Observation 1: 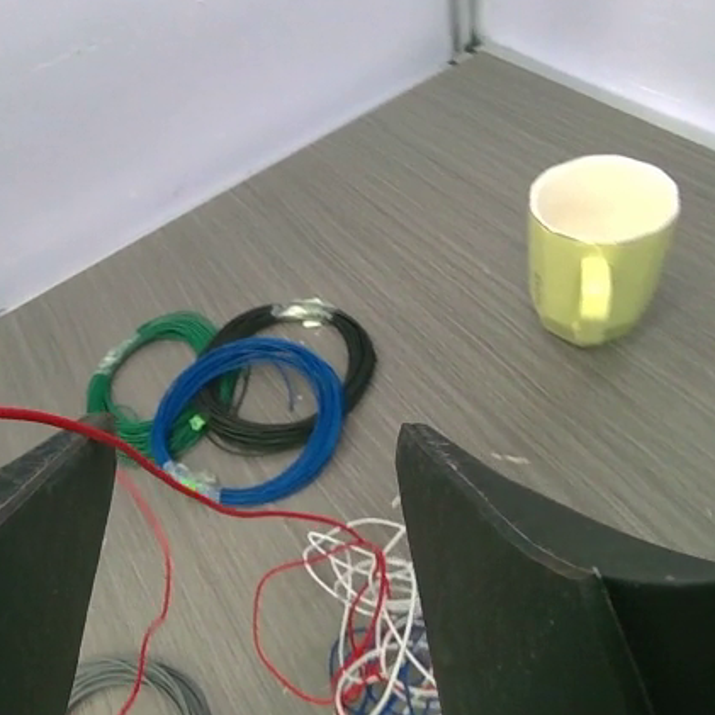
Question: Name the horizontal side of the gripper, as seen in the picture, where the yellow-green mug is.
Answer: right

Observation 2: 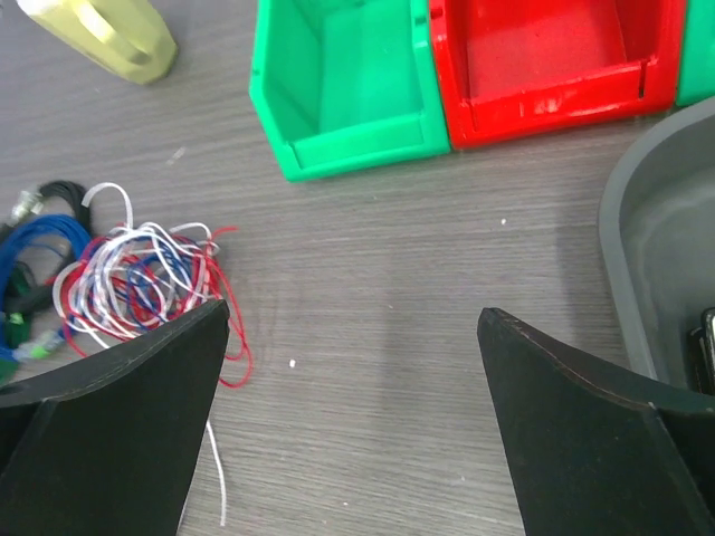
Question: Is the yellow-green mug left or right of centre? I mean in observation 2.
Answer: left

